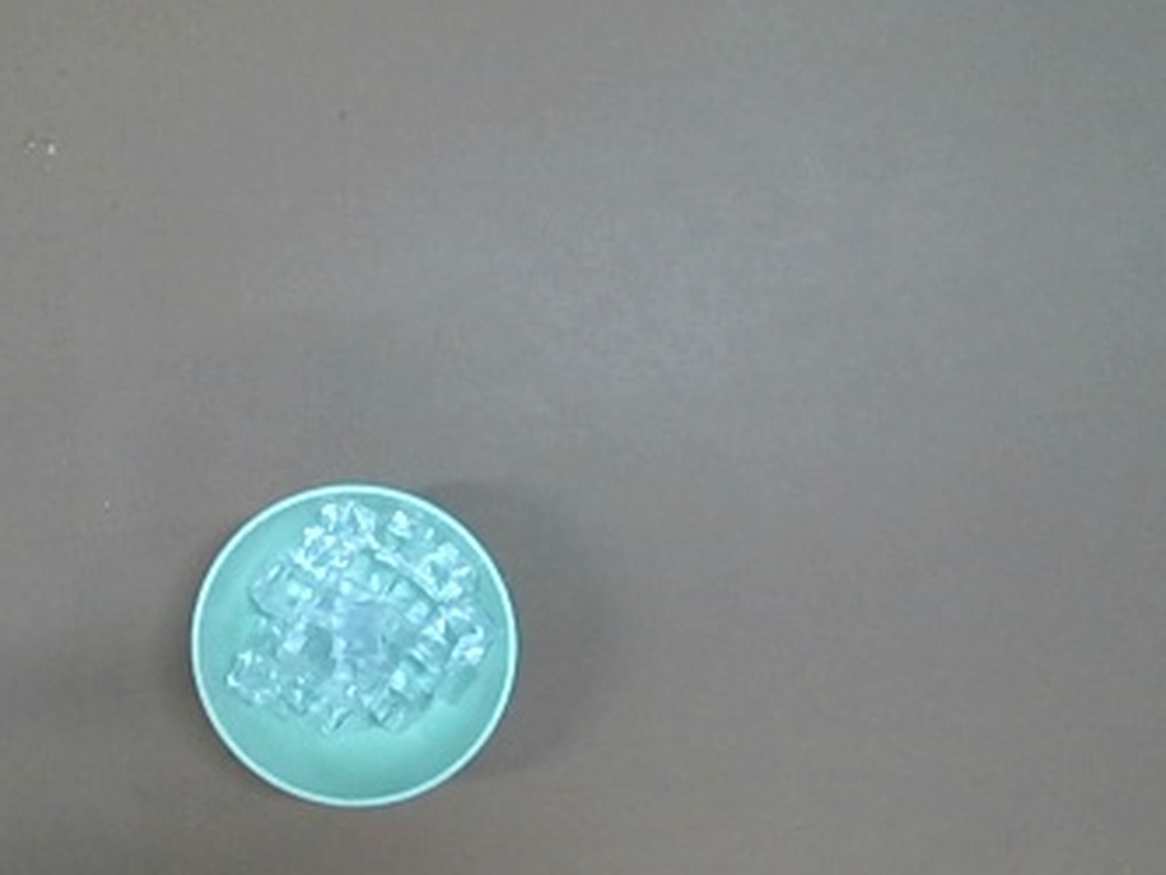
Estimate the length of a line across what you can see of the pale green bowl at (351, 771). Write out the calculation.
Real size ~ 13.8 cm
Edges: (194, 644), (516, 644)
Size in the image = 516 - 194 = 322 px
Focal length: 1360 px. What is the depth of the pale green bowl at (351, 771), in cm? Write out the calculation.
Depth = focal length * real size / size in the image = 1360 * 13.8 / 322 = 58.3 cm
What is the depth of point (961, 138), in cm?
58.9
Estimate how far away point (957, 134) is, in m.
0.589
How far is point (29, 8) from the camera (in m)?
0.577
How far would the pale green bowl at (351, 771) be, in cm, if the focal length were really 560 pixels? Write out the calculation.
Depth = focal length * real size / size in the image = 560 * 13.8 / 322 = 24.0 cm
